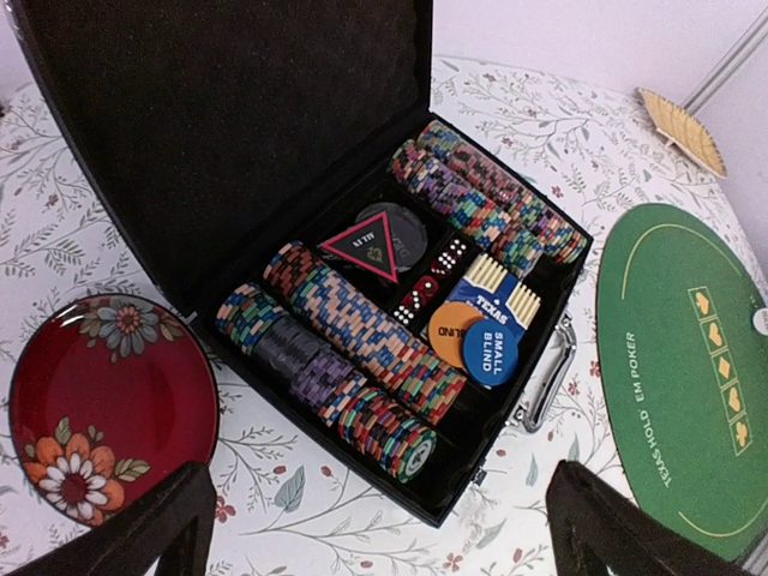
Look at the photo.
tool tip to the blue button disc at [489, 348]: 202mm
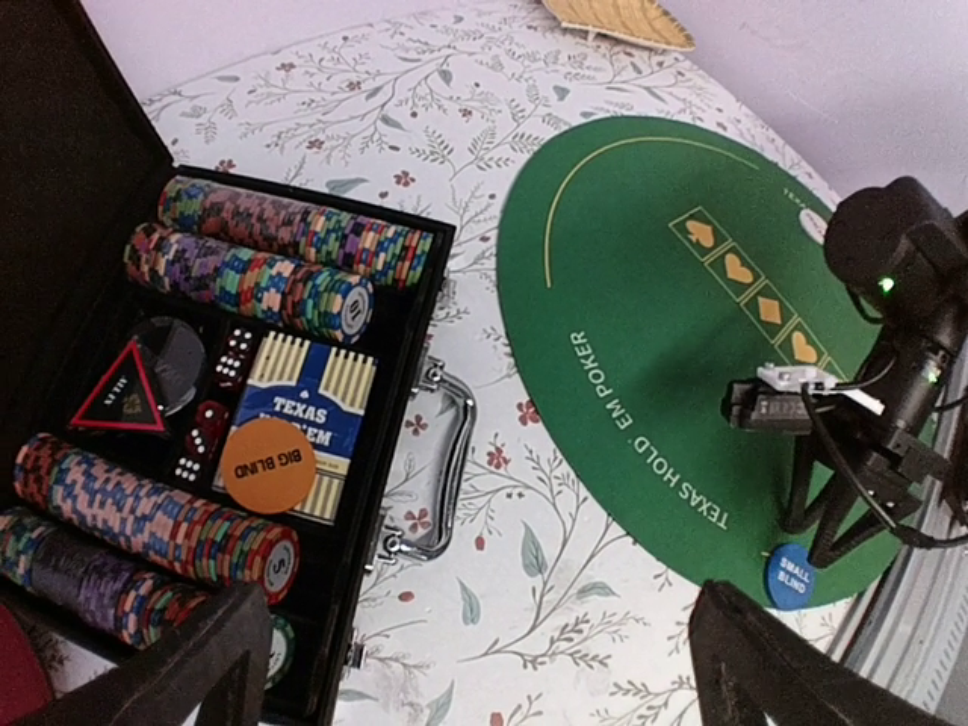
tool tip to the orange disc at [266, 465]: 174mm
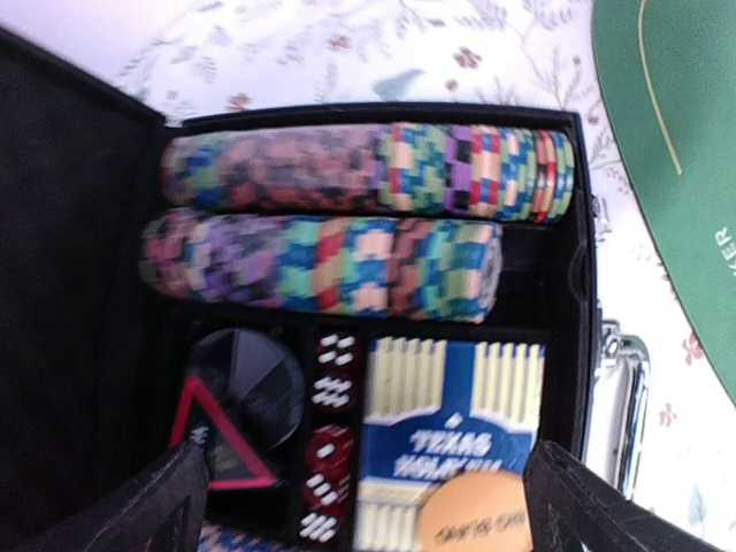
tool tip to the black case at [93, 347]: 145mm
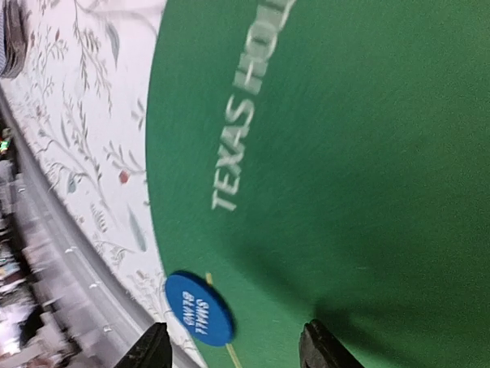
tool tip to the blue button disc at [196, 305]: 46mm
